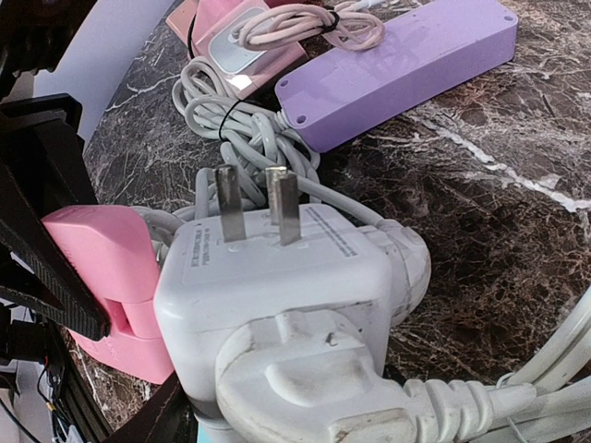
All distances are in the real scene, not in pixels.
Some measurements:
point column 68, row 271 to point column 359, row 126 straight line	16.9 centimeters
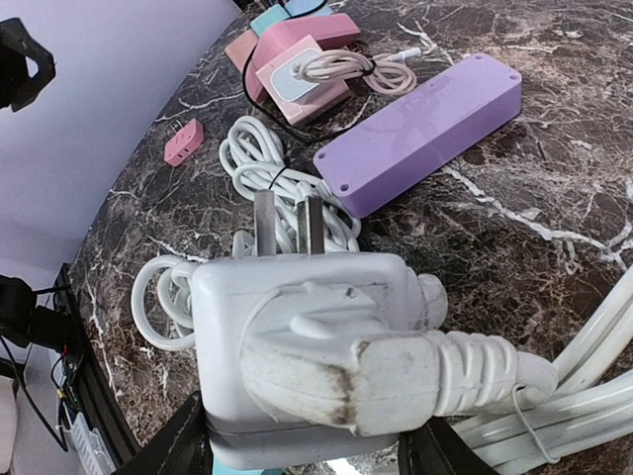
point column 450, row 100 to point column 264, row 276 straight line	19.5 centimeters
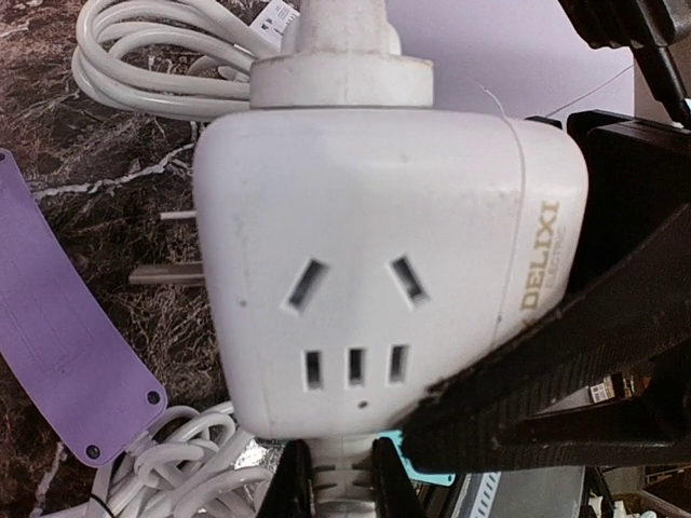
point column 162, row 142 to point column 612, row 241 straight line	26.1 centimeters
